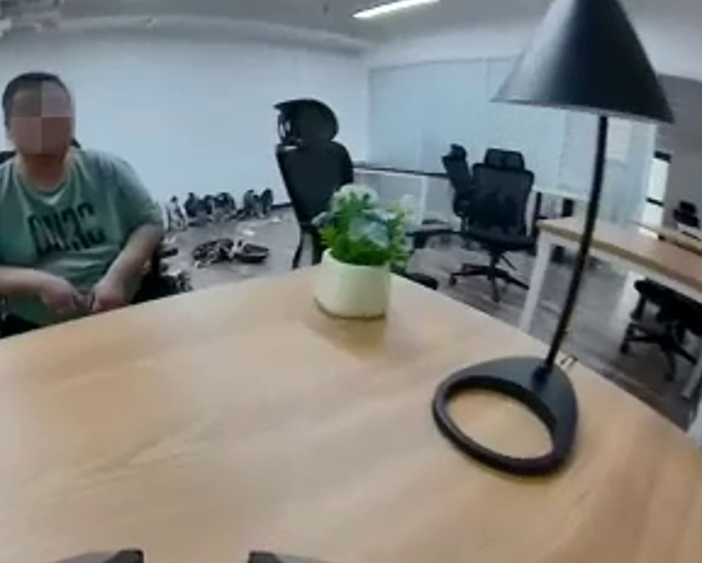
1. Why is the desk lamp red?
The lamp is black, not red.
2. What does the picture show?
An office with a potted plant and a desk lamp on a wooden table, a seated person in a green T-shirt, and office chairs in the background.
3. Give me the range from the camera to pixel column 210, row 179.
Maybe 202.6 in.
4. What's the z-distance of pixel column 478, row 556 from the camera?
Around 9.0 in.
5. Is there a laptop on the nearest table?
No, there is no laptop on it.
